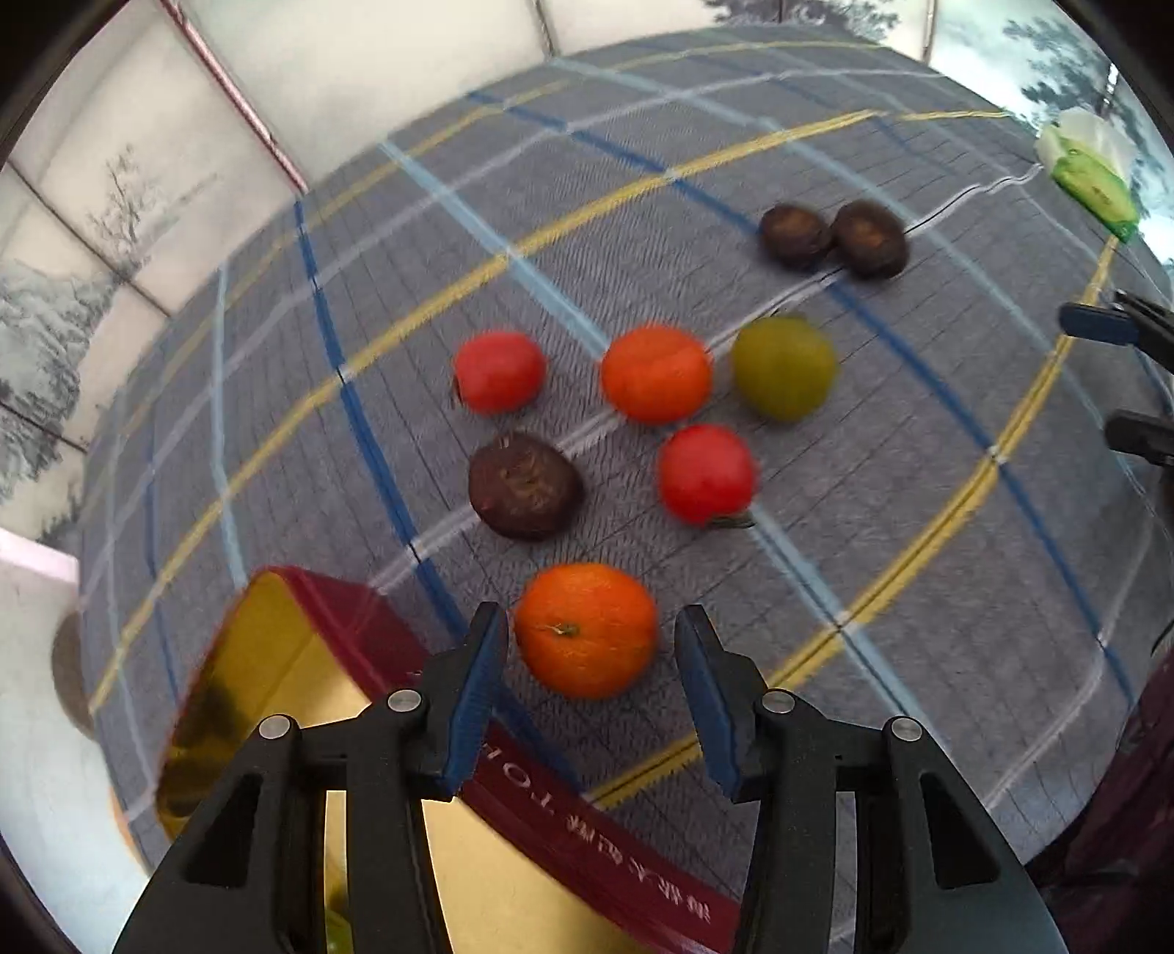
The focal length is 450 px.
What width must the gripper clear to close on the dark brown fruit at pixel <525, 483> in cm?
Probably around 3.9 cm.
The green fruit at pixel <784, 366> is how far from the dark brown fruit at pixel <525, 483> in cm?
It comes to 8.8 cm.
